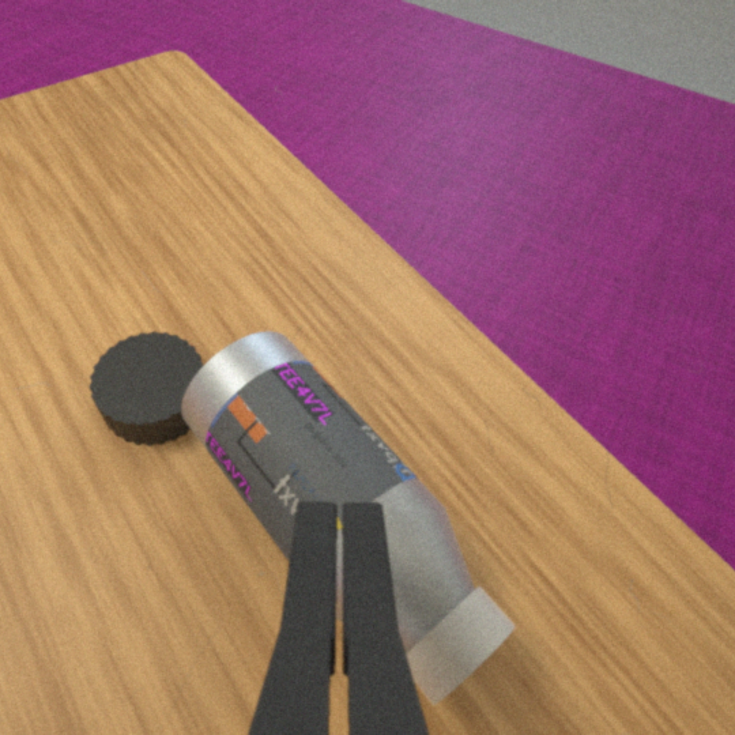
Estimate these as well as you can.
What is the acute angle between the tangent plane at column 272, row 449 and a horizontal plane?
29 deg
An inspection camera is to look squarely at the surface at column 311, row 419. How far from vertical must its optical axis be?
7 deg
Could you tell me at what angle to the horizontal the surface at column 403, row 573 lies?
27 deg
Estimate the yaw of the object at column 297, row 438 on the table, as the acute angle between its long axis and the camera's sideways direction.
49 deg
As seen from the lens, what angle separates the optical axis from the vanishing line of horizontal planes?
55 deg
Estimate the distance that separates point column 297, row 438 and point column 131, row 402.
3in
